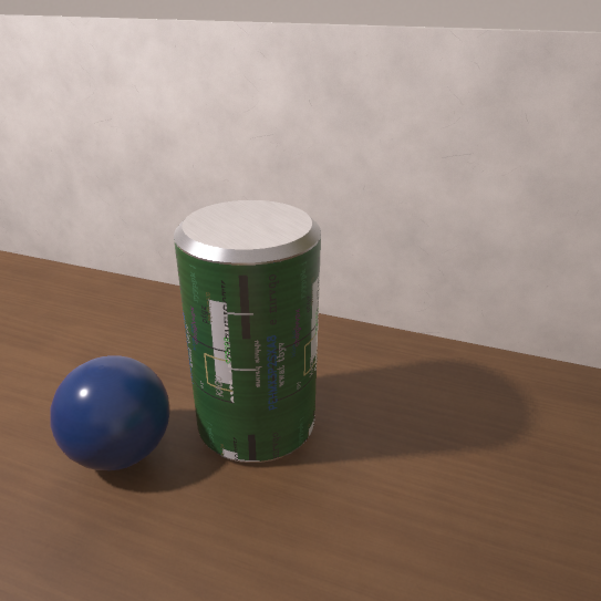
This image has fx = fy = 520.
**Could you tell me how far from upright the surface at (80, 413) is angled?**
40 degrees.

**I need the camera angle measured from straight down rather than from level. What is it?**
60 degrees.

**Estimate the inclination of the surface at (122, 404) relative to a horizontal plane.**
48 degrees.

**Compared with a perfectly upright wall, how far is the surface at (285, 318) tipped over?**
0 degrees.

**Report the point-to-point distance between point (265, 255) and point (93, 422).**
0.110 m.

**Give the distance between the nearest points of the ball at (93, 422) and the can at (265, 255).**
0.013 m.

